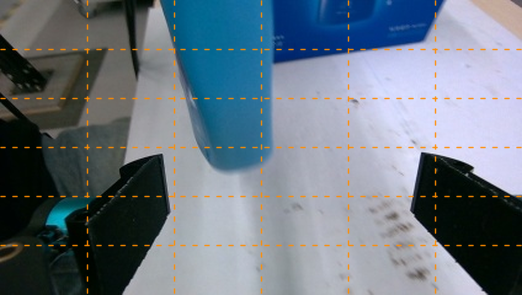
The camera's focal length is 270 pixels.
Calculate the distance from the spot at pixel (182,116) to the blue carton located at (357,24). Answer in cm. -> I get 23.3 cm.
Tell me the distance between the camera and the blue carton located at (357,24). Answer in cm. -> Depth: 31.5 cm.
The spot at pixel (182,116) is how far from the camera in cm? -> Around 30.8 cm.
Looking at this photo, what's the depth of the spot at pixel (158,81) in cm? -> That's 34.7 cm.
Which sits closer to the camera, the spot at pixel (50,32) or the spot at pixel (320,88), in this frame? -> The spot at pixel (320,88) is nearer the lens.
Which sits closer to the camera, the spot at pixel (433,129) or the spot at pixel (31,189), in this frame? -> the spot at pixel (433,129)
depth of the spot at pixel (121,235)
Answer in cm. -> I'd say 7.1 cm.
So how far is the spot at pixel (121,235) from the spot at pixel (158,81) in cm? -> Estimated: 31.1 cm.
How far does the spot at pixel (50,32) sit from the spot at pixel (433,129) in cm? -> That's roughly 217.9 cm.
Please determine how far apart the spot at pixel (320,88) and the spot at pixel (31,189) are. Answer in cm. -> About 36.0 cm.
